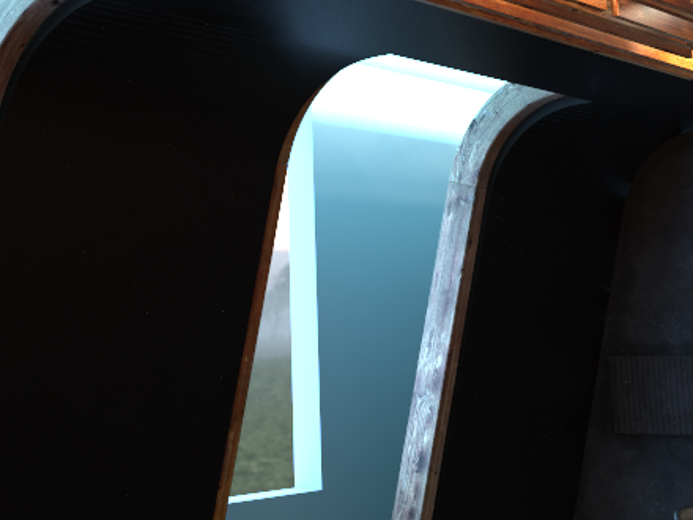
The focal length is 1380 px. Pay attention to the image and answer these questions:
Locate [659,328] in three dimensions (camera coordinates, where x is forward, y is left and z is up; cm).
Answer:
(864, -187, -38)

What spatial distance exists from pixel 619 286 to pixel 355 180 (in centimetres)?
175

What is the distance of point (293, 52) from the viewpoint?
5629mm

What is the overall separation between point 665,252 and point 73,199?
445 centimetres

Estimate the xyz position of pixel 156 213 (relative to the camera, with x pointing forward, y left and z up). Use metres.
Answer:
(5.66, 0.77, 0.19)

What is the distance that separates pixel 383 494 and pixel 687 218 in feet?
8.02

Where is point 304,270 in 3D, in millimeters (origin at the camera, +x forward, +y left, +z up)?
(8316, 248, -53)

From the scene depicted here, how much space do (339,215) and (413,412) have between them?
53.4 inches

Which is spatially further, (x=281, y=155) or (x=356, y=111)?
(x=356, y=111)

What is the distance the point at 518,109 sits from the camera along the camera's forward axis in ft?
24.1

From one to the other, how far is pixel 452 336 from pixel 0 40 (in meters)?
3.50

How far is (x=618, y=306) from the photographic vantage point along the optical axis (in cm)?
881

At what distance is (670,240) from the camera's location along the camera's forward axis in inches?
338

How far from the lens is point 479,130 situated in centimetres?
748

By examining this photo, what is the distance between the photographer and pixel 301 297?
8.32 metres

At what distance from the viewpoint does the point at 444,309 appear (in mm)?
7599

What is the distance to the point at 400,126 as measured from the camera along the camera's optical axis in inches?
356

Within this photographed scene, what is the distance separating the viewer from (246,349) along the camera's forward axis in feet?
20.7

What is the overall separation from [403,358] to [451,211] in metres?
1.58
